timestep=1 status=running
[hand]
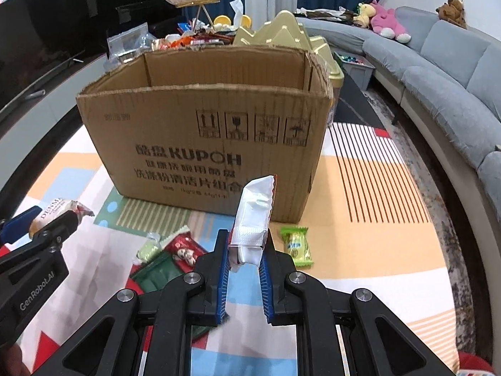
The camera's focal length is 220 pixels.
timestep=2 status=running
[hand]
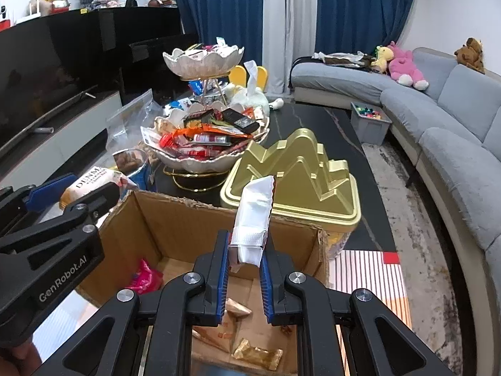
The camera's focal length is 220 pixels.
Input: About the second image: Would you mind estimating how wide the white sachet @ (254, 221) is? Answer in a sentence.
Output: That'd be about 0.6 inches.
